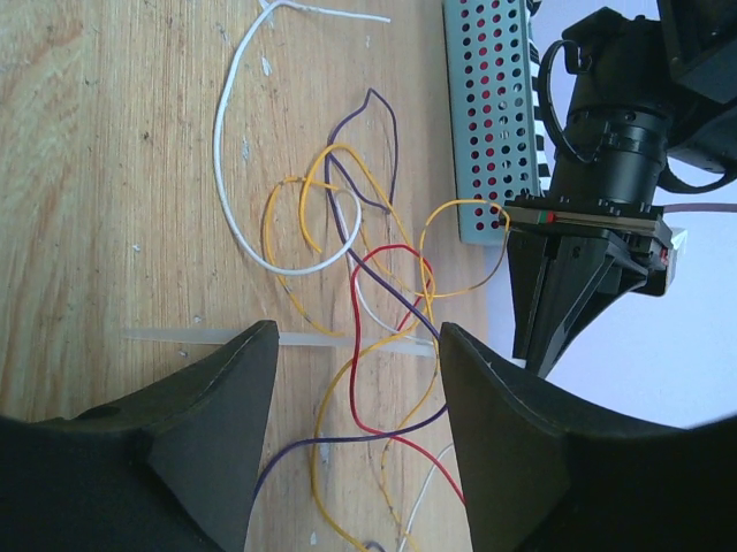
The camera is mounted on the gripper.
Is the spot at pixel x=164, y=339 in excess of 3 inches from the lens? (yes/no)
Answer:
yes
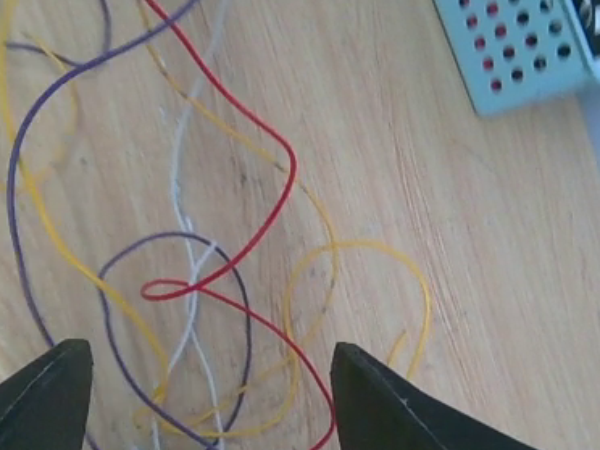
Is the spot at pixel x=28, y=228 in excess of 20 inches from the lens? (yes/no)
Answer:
no
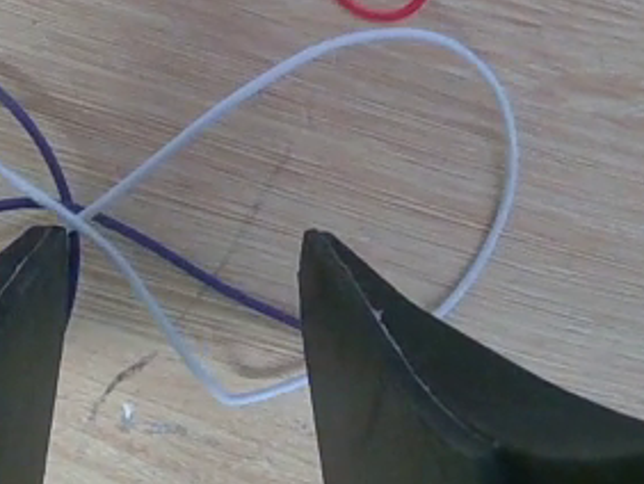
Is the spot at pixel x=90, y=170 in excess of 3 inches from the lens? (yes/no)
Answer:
yes
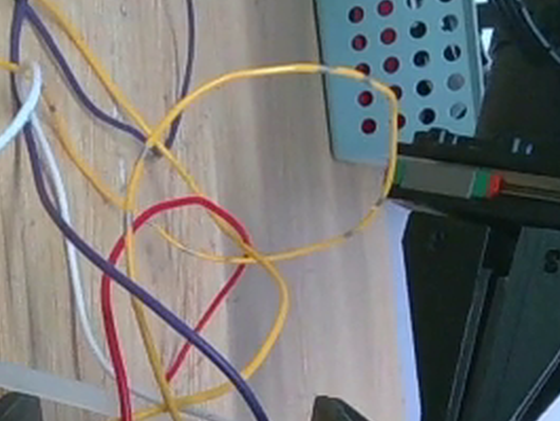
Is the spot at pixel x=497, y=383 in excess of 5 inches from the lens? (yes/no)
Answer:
yes
